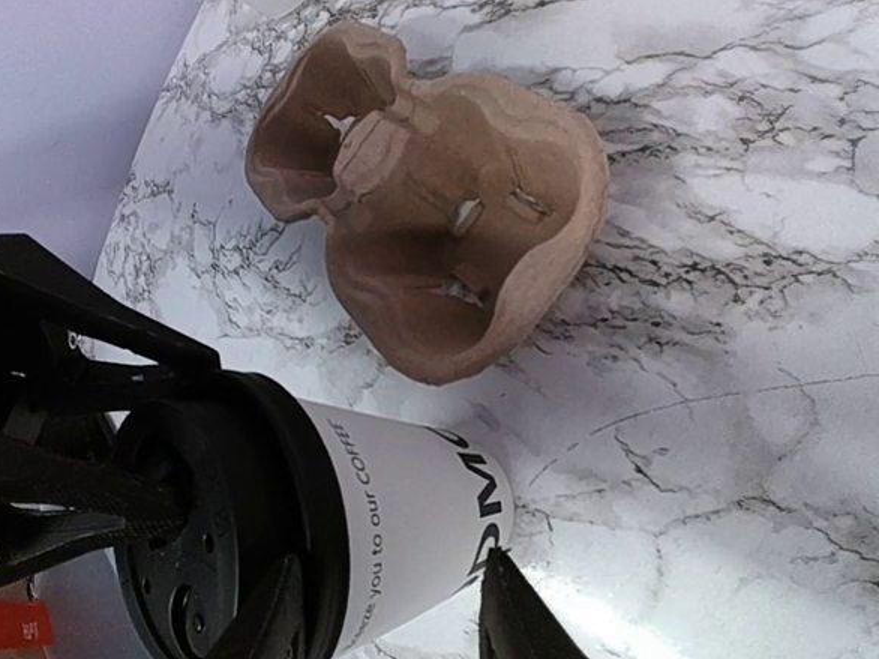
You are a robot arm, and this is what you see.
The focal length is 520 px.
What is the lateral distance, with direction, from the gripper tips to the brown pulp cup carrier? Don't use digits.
Three centimetres to the right
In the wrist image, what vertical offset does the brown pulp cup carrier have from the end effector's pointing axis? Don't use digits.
Four centimetres up
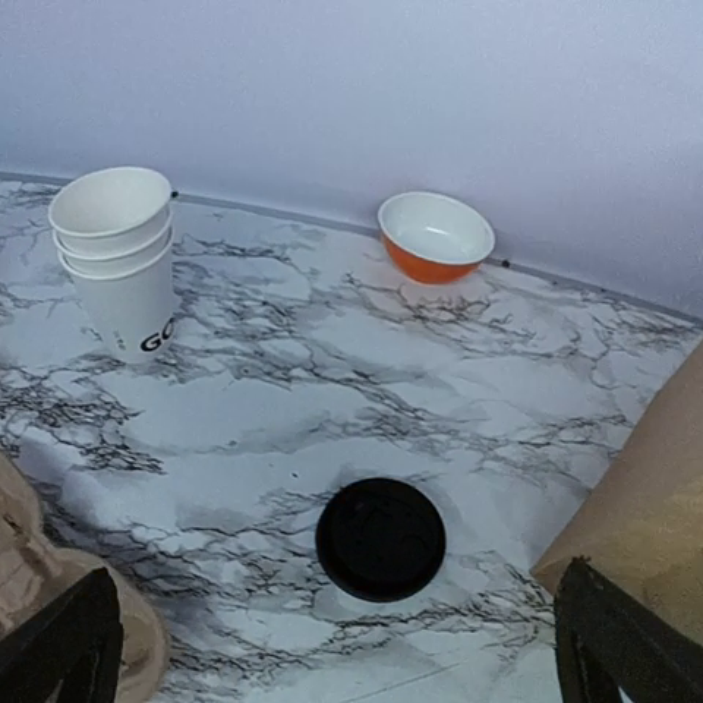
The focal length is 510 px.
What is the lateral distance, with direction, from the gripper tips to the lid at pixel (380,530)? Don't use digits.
Three centimetres to the right
